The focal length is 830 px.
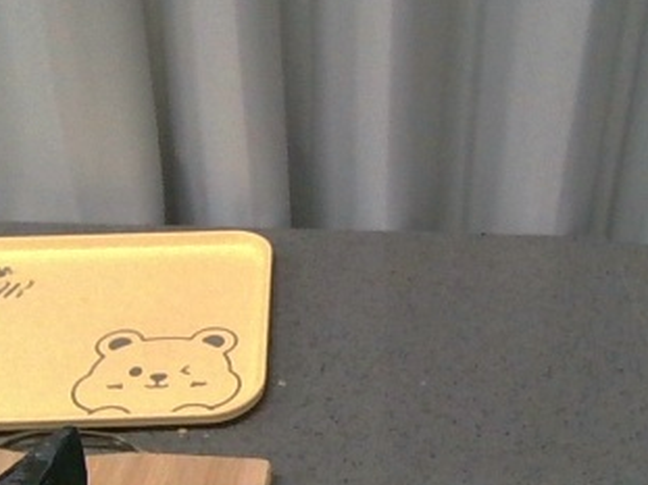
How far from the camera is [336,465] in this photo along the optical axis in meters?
0.473

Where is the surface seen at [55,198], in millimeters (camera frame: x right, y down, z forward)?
(-234, -38, 728)

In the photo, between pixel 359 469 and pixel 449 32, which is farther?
pixel 449 32

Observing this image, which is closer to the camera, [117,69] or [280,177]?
[117,69]

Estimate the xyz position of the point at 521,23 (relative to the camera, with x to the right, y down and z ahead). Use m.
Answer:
(0.155, -0.171, 0.649)

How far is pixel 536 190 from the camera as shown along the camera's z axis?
70.8cm

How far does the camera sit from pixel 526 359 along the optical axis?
560 millimetres

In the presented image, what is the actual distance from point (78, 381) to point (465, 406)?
0.250m

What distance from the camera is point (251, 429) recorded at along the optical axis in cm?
50.1

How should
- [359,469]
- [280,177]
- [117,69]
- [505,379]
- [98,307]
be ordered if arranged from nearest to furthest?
1. [359,469]
2. [505,379]
3. [98,307]
4. [117,69]
5. [280,177]

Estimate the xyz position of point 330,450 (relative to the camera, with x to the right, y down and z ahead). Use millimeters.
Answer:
(4, 122, 484)

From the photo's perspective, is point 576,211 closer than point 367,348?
No

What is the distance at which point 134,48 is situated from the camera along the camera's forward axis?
67.9 cm

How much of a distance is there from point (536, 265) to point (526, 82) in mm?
149

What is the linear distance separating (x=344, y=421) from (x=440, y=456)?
0.064 metres

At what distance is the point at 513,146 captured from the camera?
2.297ft

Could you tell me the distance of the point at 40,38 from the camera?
647mm

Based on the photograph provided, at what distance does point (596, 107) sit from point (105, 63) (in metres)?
0.400

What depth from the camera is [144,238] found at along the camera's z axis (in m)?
0.698

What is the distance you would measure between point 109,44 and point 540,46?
34.0 centimetres

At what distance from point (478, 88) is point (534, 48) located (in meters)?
0.061

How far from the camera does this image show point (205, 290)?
637mm

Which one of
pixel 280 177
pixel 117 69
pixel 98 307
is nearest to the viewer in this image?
pixel 98 307
